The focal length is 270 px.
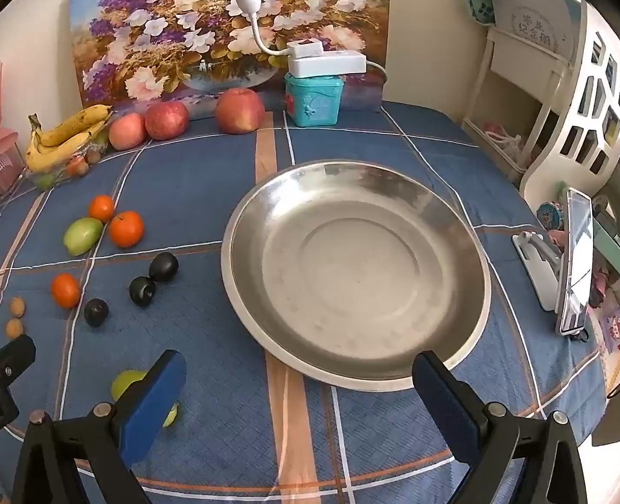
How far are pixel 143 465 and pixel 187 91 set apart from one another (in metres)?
0.524

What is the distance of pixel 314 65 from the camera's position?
322mm

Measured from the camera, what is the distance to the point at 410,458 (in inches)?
5.34

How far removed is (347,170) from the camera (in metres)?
0.282

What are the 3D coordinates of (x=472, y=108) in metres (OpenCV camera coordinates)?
(0.394, -0.356, 0.491)

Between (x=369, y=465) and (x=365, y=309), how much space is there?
12.2cm

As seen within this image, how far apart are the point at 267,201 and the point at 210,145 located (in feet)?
0.579

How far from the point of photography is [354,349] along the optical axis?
0.189 meters

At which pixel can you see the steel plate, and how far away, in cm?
(469, 325), 17.7 cm

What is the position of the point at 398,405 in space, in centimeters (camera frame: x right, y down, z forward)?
(6.5, 10.8, 16.2)

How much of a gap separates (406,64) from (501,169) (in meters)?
0.300

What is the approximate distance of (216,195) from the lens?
0.918 ft

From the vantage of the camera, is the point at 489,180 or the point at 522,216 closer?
the point at 522,216

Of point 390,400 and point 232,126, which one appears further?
point 232,126

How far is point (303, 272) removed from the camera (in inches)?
9.02

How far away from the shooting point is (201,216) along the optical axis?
26.3 centimetres

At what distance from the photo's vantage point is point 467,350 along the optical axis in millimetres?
157

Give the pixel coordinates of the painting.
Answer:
(229,33)

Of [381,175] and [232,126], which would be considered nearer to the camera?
[381,175]
